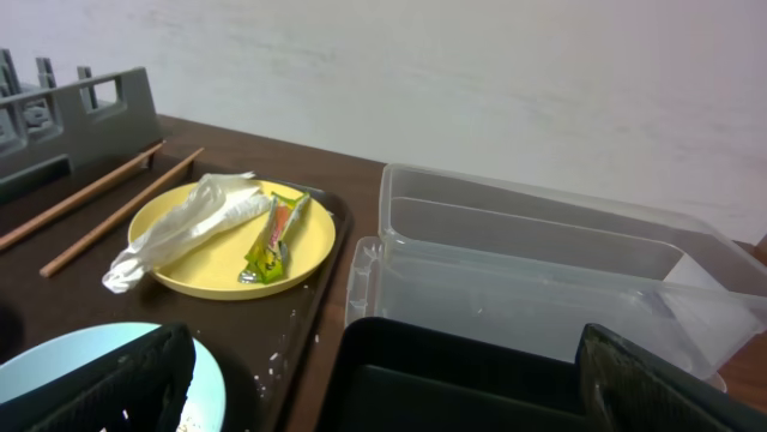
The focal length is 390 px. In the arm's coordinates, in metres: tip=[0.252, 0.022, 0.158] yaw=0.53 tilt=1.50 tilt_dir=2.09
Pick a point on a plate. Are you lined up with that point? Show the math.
Plate: pixel (204, 271)
Spot straight below the gripper: below the image
Gap right in the image ≈ -0.135 m
Gap up in the image ≈ 0.205 m
Image right, in the arm's axes = (cos(yaw), sin(yaw)) = (cos(0.53), sin(0.53)) = (0.863, 0.506)
Image up, in the arm's axes = (-sin(yaw), cos(yaw)) = (-0.506, 0.863)
Move = gap right * image right + gap up * image up = -0.135 * (0.863, 0.506) + 0.205 * (-0.506, 0.863) = (-0.220, 0.109) m
Goal = tip + move = (0.252, 0.022) + (-0.220, 0.109) = (0.032, 0.131) m
Length of the move = sqrt((-0.220)^2 + 0.109^2) = 0.246 m
Lined up (within 0.02 m)? 0.246 >= 0.02, so no
